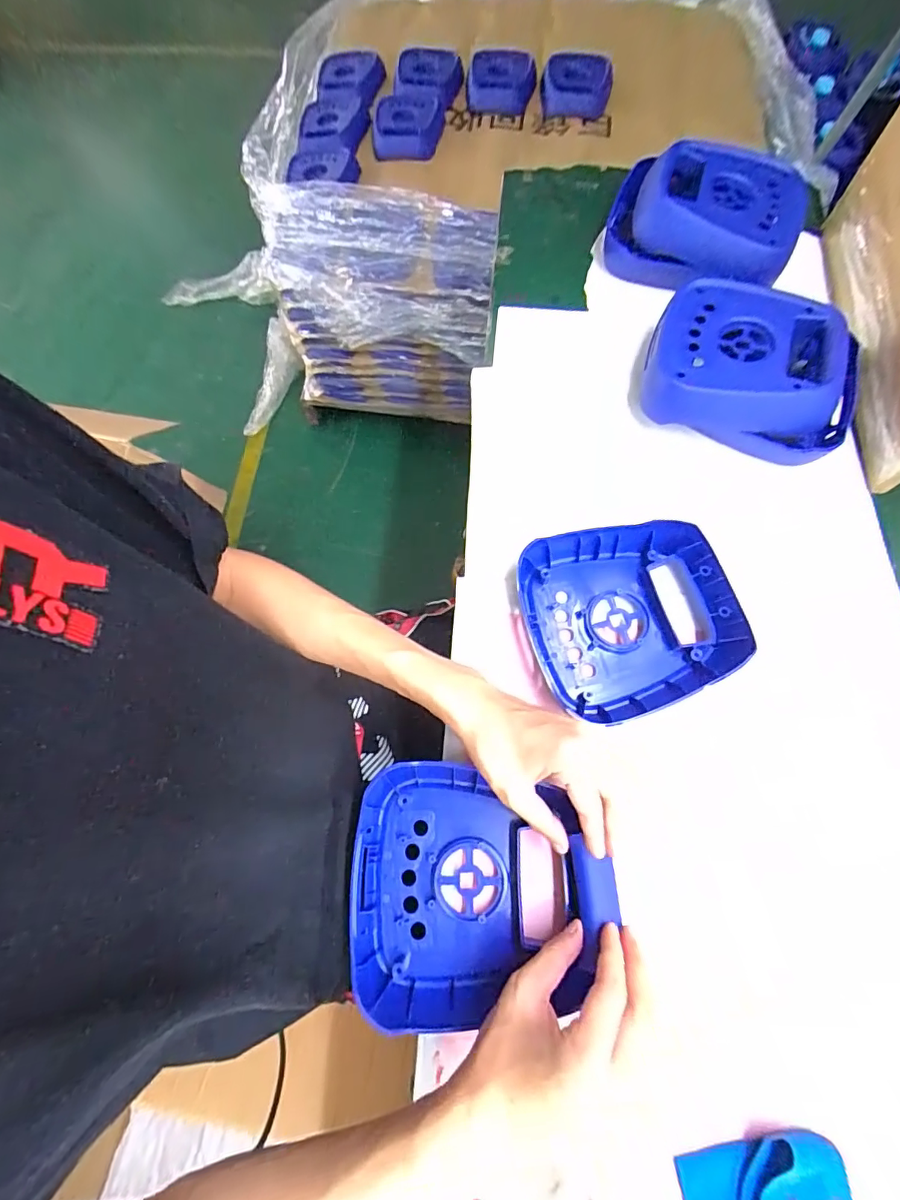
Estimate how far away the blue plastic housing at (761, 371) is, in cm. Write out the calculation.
Edge pixels: (649, 341), (855, 399)
Physical span ≈ 21.5 cm
Apparent span = sqrt((855 - 649)^2 + (399 - 341)^2) = 214 px
Focal length ≈ 480 px
Depth = focal length * physical span / apparent span = 480 * 21.5 / 214 = 48.2 cm
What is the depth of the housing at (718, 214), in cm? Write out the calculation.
Edge pixels: (607, 217), (807, 217)
Physical span ≈ 24.0 cm
Apparent span = 807 - 607 = 200 px
Depth = focal length * physical span / apparent span = 480 * 24.0 / 200 = 57.6 cm
